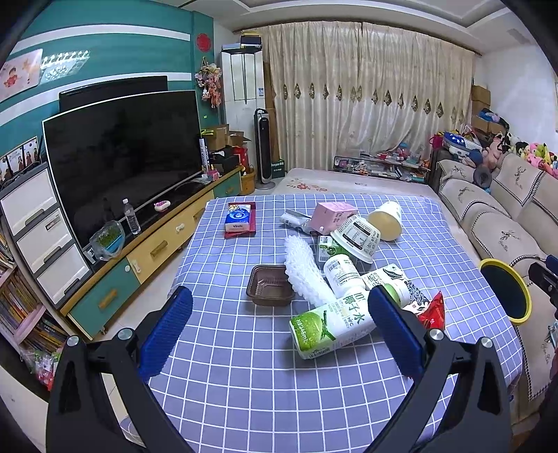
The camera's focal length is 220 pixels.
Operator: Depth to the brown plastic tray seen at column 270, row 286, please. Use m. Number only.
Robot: 0.333
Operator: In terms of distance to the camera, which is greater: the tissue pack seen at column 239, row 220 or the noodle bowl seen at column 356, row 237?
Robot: tissue pack
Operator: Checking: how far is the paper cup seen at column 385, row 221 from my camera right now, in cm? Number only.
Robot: 39.7
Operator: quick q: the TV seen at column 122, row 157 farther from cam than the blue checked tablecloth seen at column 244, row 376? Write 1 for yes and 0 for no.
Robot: 1
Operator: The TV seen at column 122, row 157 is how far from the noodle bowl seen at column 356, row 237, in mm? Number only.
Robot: 1523
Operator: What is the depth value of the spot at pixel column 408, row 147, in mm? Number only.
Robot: 2349
